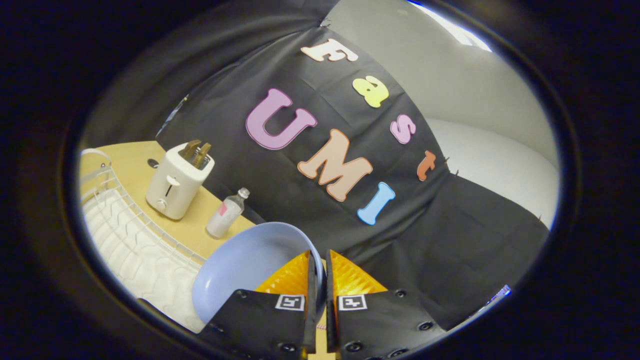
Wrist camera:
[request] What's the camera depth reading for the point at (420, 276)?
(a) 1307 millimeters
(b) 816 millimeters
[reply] (b)
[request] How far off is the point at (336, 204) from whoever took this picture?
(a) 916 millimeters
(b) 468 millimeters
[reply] (a)
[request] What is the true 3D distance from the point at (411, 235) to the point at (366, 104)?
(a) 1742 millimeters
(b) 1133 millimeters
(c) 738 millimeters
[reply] (b)
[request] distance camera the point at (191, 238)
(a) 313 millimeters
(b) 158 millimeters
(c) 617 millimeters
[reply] (a)
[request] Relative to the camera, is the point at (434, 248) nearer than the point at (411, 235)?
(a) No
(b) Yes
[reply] (b)
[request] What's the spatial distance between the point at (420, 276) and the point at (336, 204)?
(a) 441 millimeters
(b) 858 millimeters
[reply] (b)
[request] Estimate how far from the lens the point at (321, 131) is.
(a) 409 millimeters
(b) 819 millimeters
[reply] (b)
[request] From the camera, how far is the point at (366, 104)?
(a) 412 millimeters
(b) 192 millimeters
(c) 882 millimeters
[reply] (c)
